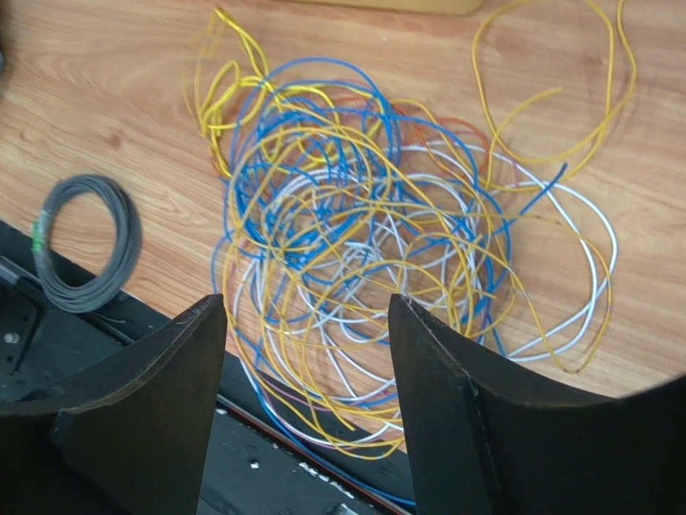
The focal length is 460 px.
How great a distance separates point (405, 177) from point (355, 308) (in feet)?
0.287

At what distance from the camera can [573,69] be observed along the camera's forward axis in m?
0.286

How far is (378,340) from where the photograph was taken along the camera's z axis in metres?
0.296

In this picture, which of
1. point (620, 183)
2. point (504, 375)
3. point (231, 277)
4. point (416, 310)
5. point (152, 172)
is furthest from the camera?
point (152, 172)

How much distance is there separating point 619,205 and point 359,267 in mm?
151

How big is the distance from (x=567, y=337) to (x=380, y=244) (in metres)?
0.120

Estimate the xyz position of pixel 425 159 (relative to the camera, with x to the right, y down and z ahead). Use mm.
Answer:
(53, -63, 304)

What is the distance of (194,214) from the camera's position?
360 millimetres

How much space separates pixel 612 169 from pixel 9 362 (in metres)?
0.495

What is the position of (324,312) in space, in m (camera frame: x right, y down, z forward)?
(-0.013, 0.036, 0.306)

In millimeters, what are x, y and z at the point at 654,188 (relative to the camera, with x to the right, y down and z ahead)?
(170, -38, 264)

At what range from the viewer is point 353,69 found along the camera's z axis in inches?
13.08

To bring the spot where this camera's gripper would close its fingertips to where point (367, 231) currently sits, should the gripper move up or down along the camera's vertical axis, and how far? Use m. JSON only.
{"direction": "up", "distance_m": 0.034}

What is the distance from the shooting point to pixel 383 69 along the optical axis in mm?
325

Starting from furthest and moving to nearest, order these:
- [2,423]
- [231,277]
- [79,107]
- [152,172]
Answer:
1. [79,107]
2. [152,172]
3. [231,277]
4. [2,423]

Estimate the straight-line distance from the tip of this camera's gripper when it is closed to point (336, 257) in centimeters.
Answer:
16.4

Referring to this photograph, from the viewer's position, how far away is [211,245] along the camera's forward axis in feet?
1.153

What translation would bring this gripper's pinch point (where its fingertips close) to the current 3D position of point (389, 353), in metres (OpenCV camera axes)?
(0.041, 0.044, 0.147)

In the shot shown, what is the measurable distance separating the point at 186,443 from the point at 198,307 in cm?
4.2

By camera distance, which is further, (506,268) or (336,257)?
(336,257)

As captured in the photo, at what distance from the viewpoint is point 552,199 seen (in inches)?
10.93

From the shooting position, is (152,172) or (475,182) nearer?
(475,182)

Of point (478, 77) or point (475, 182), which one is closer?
point (475, 182)

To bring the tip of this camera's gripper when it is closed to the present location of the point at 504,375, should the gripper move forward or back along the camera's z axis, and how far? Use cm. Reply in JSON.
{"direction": "back", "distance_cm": 6.4}

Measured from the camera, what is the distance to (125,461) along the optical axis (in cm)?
6.8

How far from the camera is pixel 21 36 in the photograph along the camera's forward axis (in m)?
0.465

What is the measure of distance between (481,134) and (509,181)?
3.4 centimetres
